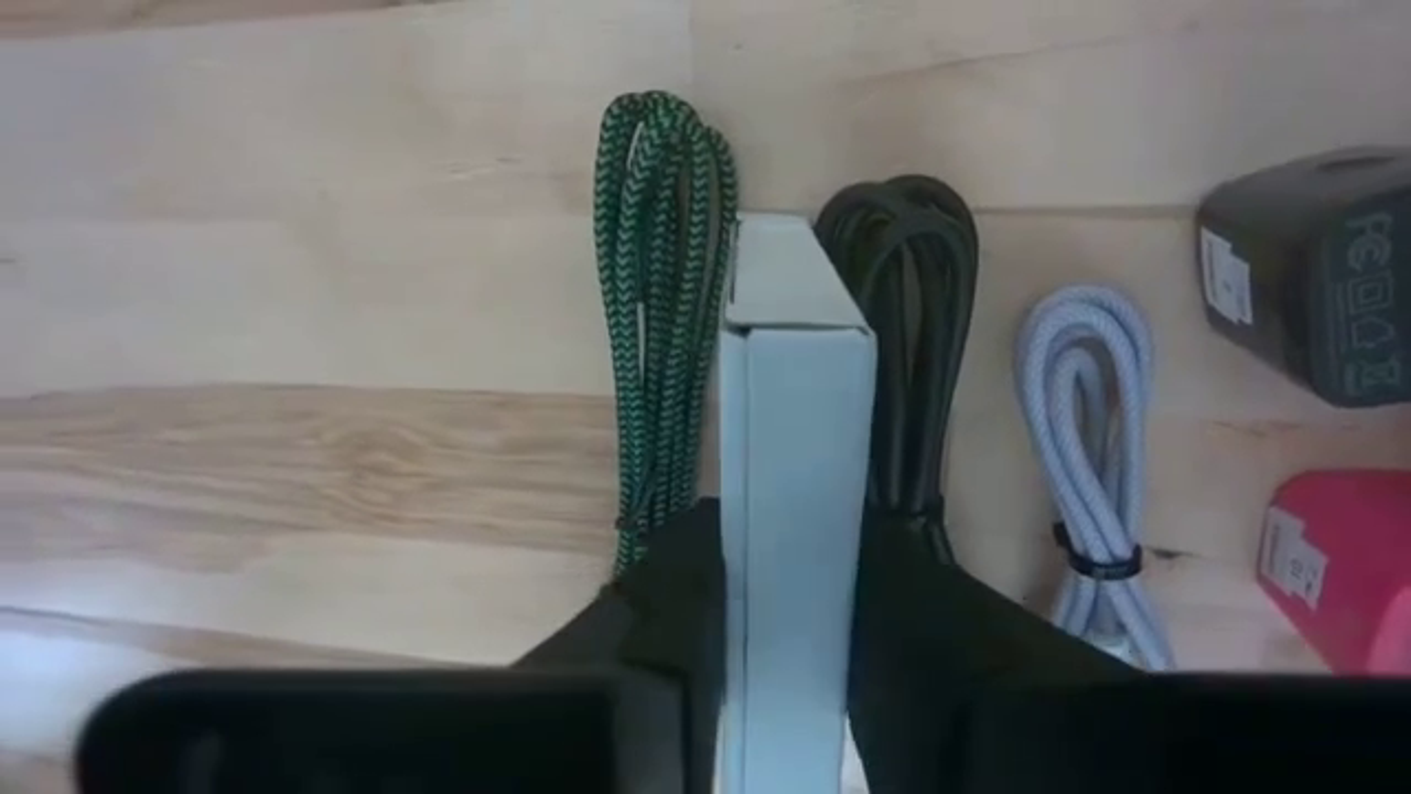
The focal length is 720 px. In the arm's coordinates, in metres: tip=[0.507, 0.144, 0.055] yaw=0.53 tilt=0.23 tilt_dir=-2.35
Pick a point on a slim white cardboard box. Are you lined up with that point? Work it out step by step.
Slim white cardboard box: at (790, 453)
Spot straight below the gripper: (778, 522)
Gap right in the picture ≈ 0.005 m
Gap up in the picture ≈ 0.027 m
Picture right, in the arm's axes = (cos(yaw), sin(yaw)) = (cos(0.53), sin(0.53)) = (0.863, 0.506)
Picture up, in the arm's axes = (-sin(yaw), cos(yaw)) = (-0.506, 0.863)
Move = gap right × picture right + gap up × picture up = 0.005 × (0.863, 0.506) + 0.027 × (-0.506, 0.863) = (-0.009, 0.026) m
Target = tip + move = (0.507, 0.144) + (-0.009, 0.026) = (0.498, 0.170) m
Length of the move = √((-0.009)² + 0.026²) = 0.028 m
Lined up (within 0.02 m)? 0.028 ≥ 0.02, so no
